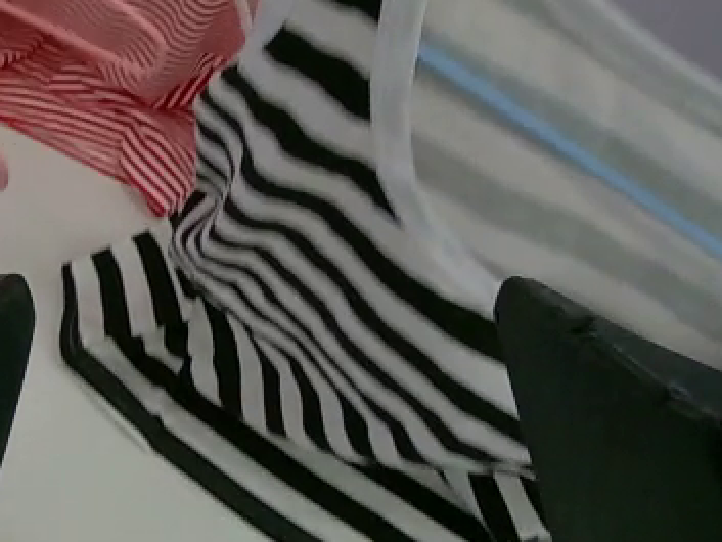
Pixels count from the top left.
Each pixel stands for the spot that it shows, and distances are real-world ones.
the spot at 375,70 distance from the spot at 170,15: 38 centimeters
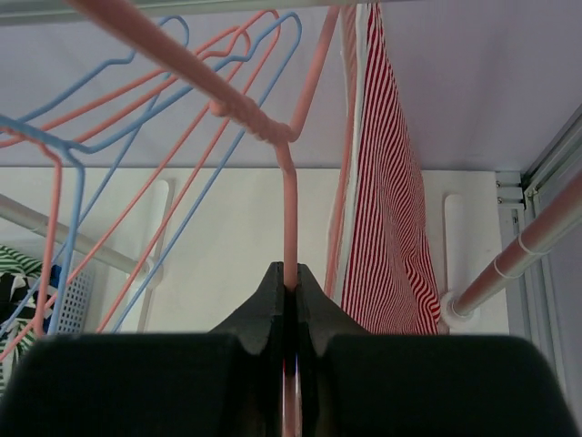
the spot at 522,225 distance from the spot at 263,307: 61 centimeters
